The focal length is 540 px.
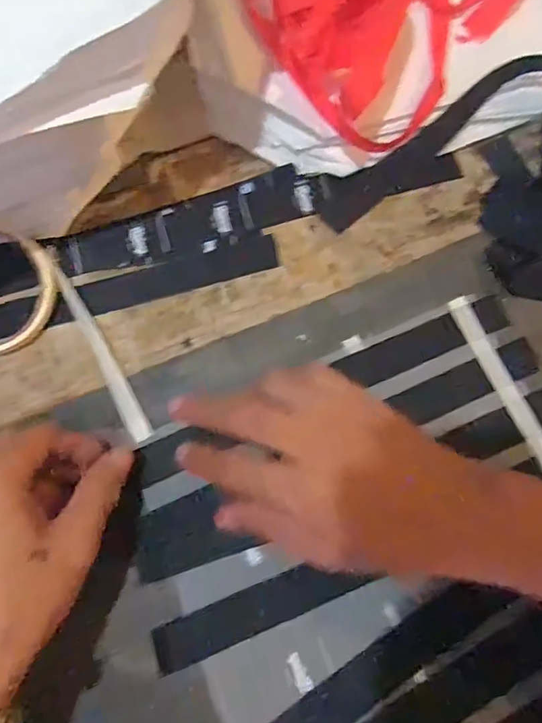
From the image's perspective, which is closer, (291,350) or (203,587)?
(203,587)

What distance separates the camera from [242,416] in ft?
0.91

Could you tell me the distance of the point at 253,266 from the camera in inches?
15.32

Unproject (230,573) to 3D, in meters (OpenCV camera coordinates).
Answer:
(-0.025, 0.128, 0.335)

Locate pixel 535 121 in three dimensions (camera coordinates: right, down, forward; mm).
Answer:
(196, -178, 391)

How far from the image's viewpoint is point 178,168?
0.40m

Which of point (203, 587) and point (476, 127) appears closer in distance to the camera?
point (203, 587)

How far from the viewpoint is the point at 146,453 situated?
1.144 feet

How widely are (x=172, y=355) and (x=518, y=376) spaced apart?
0.23 m

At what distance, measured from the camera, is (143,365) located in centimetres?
36.5

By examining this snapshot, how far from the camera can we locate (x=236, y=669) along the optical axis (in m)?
0.32

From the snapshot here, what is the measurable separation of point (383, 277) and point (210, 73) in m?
0.20

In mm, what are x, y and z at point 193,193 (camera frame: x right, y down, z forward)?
(-58, -126, 399)

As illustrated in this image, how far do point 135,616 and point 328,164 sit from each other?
0.33 meters

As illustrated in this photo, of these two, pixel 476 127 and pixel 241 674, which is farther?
pixel 476 127

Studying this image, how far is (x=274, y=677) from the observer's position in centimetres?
32.0

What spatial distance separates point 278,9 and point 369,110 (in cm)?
9.7

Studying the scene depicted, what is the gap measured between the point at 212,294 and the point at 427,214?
0.17 m

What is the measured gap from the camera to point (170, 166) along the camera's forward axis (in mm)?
402

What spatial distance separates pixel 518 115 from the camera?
39.4 cm

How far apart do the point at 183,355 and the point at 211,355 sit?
19mm
